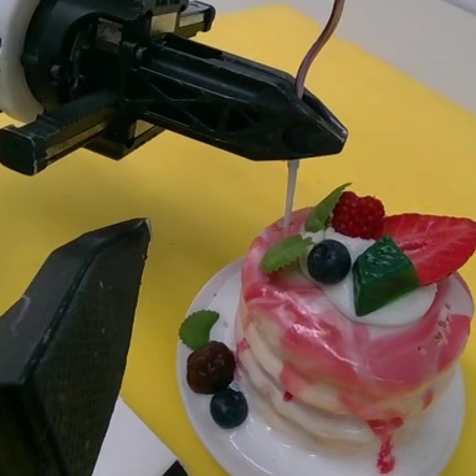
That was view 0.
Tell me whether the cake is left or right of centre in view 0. right
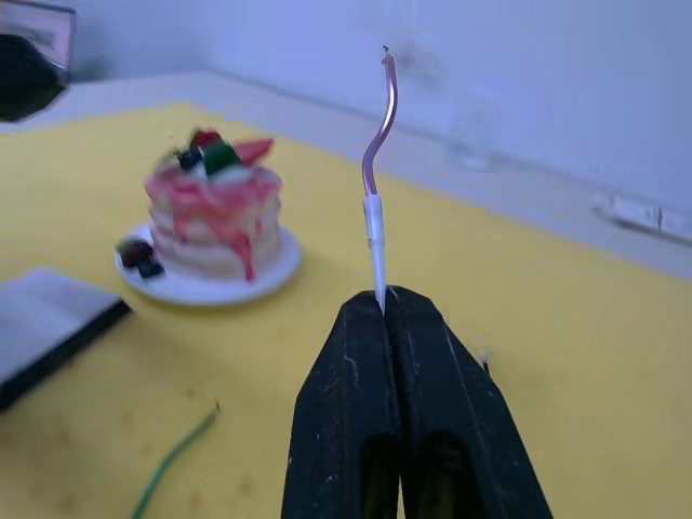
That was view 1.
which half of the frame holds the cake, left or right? left
